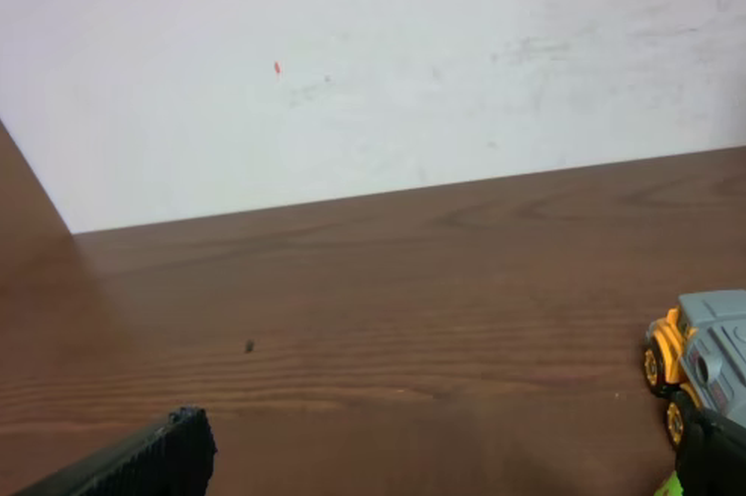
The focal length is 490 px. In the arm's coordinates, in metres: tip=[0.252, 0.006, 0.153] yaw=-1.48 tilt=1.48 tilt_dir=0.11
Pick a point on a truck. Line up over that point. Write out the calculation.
Truck: pixel (727, 365)
Going straight down, the gripper lands: below the picture
Error right in the picture ≈ 0.122 m
Error up in the picture ≈ 0.105 m
Picture right, in the arm's axes = (cos(yaw), sin(yaw)) = (cos(-1.48), sin(-1.48)) = (0.091, -0.996)
Picture up, in the arm's axes = (-sin(yaw), cos(yaw)) = (0.996, 0.091)
Move = error right * picture right + error up * picture up = 0.122 * (0.091, -0.996) + 0.105 * (0.996, 0.091) = (0.116, -0.112) m
New position = tip + move = (0.252, 0.006) + (0.116, -0.112) = (0.368, -0.106) m
Length of the move = sqrt(0.116^2 + (-0.112)^2) = 0.161 m
Already lined up (within 0.02 m)? 0.161 >= 0.02, so no
